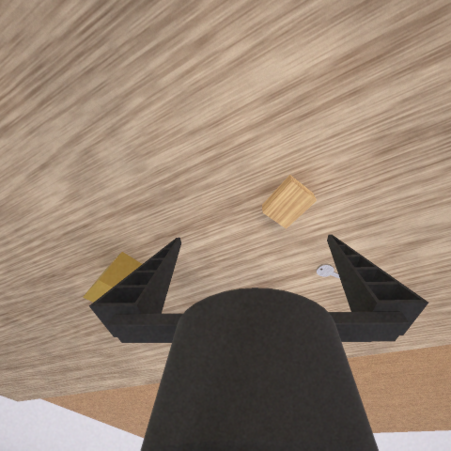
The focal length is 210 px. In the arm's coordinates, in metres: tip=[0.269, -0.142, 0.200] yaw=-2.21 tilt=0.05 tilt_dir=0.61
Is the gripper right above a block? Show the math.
Block: at (288, 202)
Going straight down, the gripper lands at: (256, 181)
Gap right in the picture: about 0.036 m
Gap up in the picture: about -0.016 m
Picture right, in the arm's axes = (cos(yaw), sin(yaw)) = (cos(-2.21), sin(-2.21)) = (-0.597, -0.803)
Picture up, in the arm's axes = (-sin(yaw), cos(yaw)) = (0.803, -0.597)
Move = gap right * picture right + gap up * picture up = 0.036 * (-0.597, -0.803) + (-0.016) * (0.803, -0.597) = (-0.034, -0.019) m
Goal = tip + move = (0.269, -0.142) + (-0.034, -0.019) = (0.235, -0.161) m
Distance to move = sqrt((-0.034)^2 + (-0.019)^2) = 0.039 m
Lined up (within 0.02 m)? 0.039 >= 0.02, so no
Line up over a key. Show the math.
Key: at (326, 271)
Going straight down, the gripper lands at: (256, 181)
Gap right in the picture: about 0.101 m
Gap up in the picture: about -0.136 m
Picture right, in the arm's axes = (cos(yaw), sin(yaw)) = (cos(-2.21), sin(-2.21)) = (-0.597, -0.803)
Picture up, in the arm's axes = (-sin(yaw), cos(yaw)) = (0.803, -0.597)
Move = gap right * picture right + gap up * picture up = 0.101 * (-0.597, -0.803) + (-0.136) * (0.803, -0.597) = (-0.170, 0.000) m
Goal = tip + move = (0.269, -0.142) + (-0.170, 0.000) = (0.099, -0.142) m
Distance to move = sqrt((-0.170)^2 + 0.000^2) = 0.170 m
Lined up to begin with (within 0.02 m)? 0.170 >= 0.02, so no
